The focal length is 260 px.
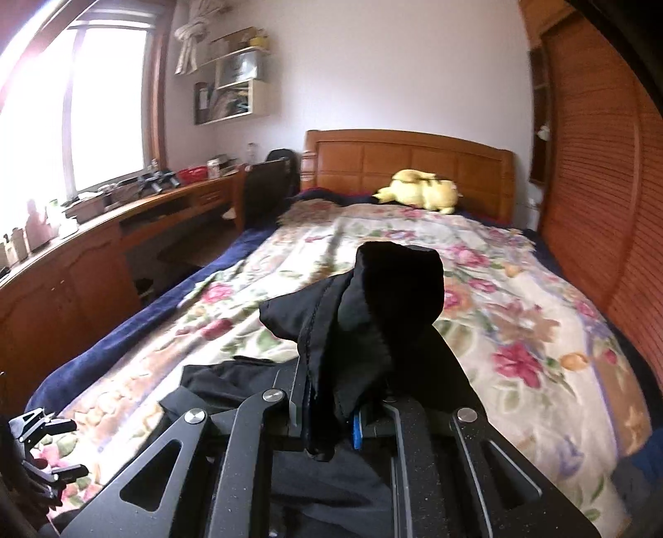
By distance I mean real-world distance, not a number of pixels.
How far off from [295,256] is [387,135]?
1130 mm

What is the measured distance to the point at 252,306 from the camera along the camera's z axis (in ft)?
2.24

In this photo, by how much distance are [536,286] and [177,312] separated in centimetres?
111.8

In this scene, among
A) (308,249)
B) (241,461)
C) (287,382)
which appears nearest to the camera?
(241,461)

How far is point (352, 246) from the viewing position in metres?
1.13

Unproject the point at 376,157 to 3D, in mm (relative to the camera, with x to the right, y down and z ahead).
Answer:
(325, -798, 1604)

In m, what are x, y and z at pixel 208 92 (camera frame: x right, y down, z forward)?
(-0.956, -1.498, 1.583)

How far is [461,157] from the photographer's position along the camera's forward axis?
1455 millimetres

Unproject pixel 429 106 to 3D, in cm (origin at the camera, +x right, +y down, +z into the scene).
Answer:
(70.1, -118.2, 143.3)

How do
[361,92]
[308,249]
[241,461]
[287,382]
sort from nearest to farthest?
[241,461] → [287,382] → [308,249] → [361,92]

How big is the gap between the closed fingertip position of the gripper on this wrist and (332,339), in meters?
0.05

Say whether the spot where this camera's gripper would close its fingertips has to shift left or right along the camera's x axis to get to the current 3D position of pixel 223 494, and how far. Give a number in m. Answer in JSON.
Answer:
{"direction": "left", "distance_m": 0.024}

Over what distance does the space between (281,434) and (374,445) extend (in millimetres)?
27

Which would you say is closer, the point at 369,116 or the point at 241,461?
the point at 241,461

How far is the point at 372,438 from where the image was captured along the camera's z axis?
0.211ft

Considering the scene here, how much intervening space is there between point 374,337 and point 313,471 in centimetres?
30.5

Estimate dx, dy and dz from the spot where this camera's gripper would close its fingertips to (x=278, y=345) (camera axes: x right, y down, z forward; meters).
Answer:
(-0.104, 0.106, 0.415)

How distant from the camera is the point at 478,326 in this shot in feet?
1.88

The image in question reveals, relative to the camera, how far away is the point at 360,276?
0.08m

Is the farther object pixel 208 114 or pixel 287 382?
pixel 208 114

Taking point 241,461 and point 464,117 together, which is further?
point 464,117

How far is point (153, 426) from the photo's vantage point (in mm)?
317

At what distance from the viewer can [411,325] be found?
88 mm

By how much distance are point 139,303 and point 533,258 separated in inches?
76.62

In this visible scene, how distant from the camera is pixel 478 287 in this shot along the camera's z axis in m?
0.77

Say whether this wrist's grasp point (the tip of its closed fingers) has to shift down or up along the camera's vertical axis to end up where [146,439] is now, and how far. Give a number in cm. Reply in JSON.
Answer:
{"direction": "down", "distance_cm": 21.3}

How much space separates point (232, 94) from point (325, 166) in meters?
0.97
